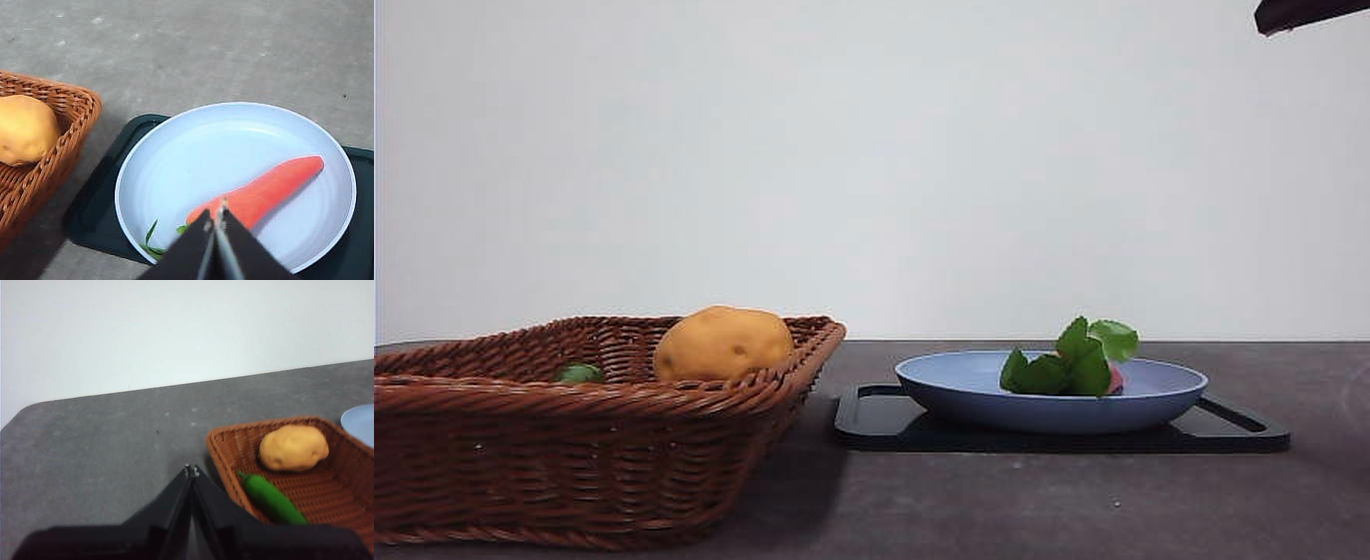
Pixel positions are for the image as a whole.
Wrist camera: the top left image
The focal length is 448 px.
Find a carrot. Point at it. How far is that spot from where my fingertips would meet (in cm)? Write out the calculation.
Where the fingertips would meet: pixel (218, 241), depth: about 12.3 cm
Carrot: pixel (262, 190), depth: about 35.2 cm
Ahead = object depth - fingertip depth = 35.2 - 12.3 = 22.9 cm
Right of the fingertips: about 3.6 cm
Down from the fingertips: about 1.5 cm
Straight-line distance = sqrt(ahead^2 + right^2 + down^2) = sqrt(22.9^2 + 3.6^2 + 1.5^2) = 23.2 cm
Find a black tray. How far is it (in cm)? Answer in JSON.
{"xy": [371, 225], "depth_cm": 36.1}
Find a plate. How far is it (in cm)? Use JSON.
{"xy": [189, 155], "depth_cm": 41.9}
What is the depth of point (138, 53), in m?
0.58
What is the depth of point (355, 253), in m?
0.34
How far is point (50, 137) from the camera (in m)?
0.39
